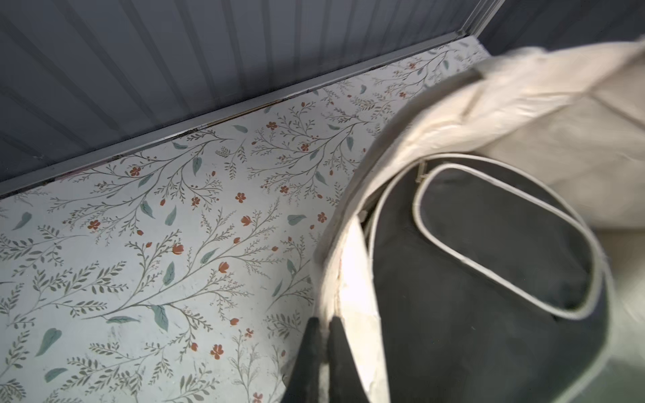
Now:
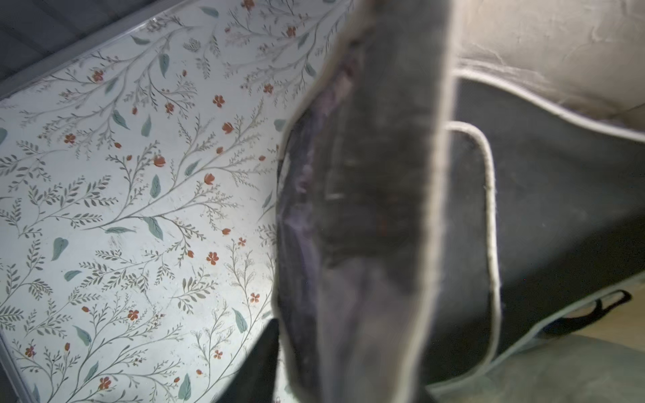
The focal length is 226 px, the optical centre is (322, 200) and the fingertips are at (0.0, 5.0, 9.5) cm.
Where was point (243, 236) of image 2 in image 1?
[250, 327]
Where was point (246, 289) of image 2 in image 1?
[249, 388]
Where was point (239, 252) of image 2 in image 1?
[245, 344]
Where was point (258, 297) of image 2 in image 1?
[260, 398]
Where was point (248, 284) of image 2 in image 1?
[252, 382]
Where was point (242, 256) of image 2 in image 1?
[248, 349]
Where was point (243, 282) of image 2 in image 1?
[246, 380]
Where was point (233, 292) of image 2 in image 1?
[235, 392]
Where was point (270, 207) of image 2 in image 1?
[280, 296]
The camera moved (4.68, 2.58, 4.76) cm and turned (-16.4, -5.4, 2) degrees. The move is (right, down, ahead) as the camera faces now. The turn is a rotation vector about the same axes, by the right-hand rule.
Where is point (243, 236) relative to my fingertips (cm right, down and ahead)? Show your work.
Match in image 1: (250, 327)
Lens distortion: small
Without the rotation = (250, 327) rotated by (16.4, 5.4, -2) degrees = (282, 252)
Disparity in x = 282 - 243 = 39 px
Pixels from centre = 282 - 322 = -40 px
Depth = (focal length · move right - pixels from centre · move ahead) / disparity = (226 · 4.68 - (-40) · 4.76) / 39 = (1057.68 - (-190.4)) / 39 = 1248.08 / 39 = 32.0 cm
Right of the camera ≈ -11.2 cm
Down from the camera ≈ 4.8 cm
Offset = (right, down, depth) - fingertips = (-11.2, 4.8, 32.0) - (0.0, 5.0, 9.5) = (-11.2, -0.2, 22.5) cm
Between the fingers? no
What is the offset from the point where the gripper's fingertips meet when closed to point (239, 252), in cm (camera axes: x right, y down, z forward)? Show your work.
Match in image 1: (245, 344)
Lens distortion: small
Without the rotation = (245, 344) rotated by (16.4, 5.4, -2) degrees = (279, 265)
Disparity in x = 279 - 239 = 40 px
Pixels from centre = 279 - 322 = -43 px
Depth = (focal length · move right - pixels from centre · move ahead) / disparity = (226 · 4.68 - (-43) · 4.76) / 40 = (1057.68 - (-204.68)) / 40 = 1262.36 / 40 = 31.6 cm
Right of the camera ≈ -11.5 cm
Down from the camera ≈ 6.7 cm
Offset = (right, down, depth) - fingertips = (-11.5, 6.7, 31.6) - (0.0, 5.0, 9.5) = (-11.5, 1.7, 22.1) cm
Between the fingers? no
